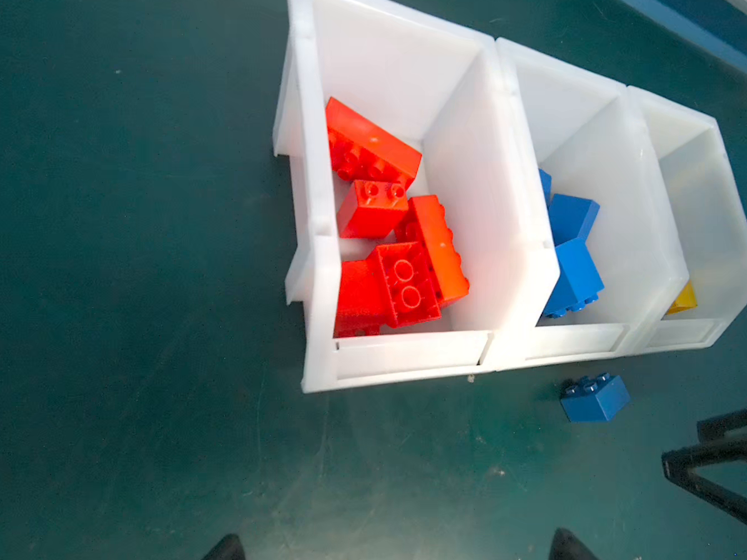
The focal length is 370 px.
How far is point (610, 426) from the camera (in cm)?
29.9
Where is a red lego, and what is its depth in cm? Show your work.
Position in the image: (371, 212)
Edges: (371, 238), (373, 181)
Size in the image = √((373 − 371)² + (238 − 181)²) = 57 px
Actual size ≈ 3.3 cm
Depth = focal length × actual size / size in the image = 370 × 3.3 / 57 = 21.4 cm
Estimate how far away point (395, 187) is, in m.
0.22
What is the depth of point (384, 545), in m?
0.21
